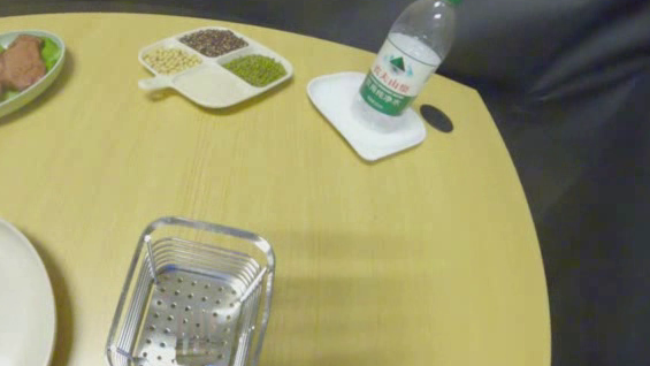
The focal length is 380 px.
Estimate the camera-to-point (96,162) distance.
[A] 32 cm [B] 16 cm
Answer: A
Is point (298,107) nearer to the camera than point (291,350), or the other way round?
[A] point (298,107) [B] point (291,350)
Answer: B
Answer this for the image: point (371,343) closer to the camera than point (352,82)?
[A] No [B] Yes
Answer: B
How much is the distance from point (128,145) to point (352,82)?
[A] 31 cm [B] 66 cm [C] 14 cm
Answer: A
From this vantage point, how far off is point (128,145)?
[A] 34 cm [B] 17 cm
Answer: A
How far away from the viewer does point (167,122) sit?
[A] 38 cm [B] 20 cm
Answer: A
